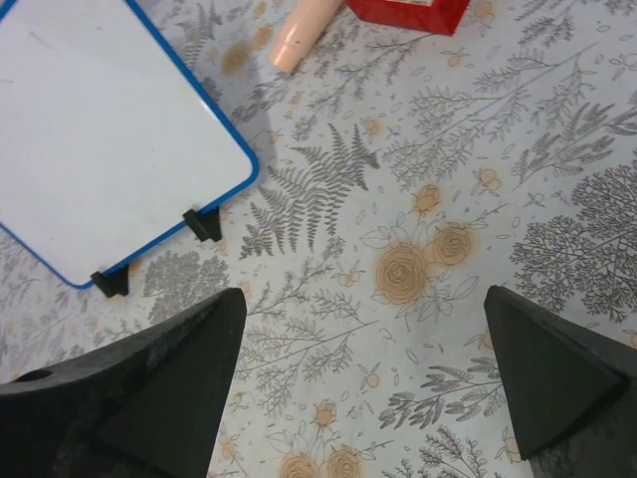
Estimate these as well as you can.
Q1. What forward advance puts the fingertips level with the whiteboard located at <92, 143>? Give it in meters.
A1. 0.227 m

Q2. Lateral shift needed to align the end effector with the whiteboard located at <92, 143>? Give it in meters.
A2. left 0.243 m

